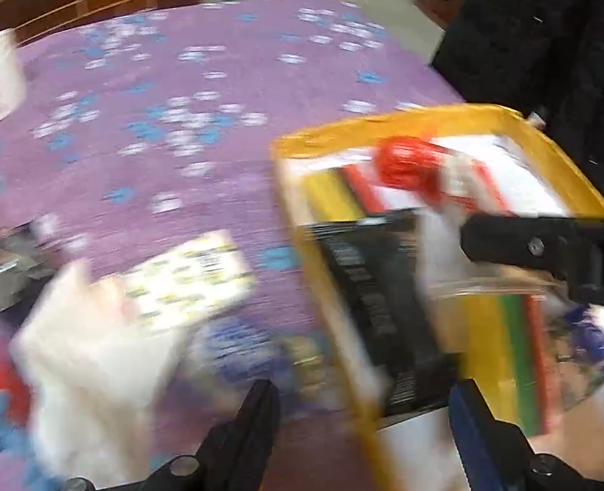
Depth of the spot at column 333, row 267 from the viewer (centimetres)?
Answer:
22.3 cm.
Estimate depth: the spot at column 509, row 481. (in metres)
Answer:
0.064 m.
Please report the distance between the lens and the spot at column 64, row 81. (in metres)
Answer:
0.448 m.
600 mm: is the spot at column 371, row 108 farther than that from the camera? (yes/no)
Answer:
No.
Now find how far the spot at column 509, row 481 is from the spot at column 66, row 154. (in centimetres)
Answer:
43.4 cm.
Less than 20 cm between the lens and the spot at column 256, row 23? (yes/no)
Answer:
No.
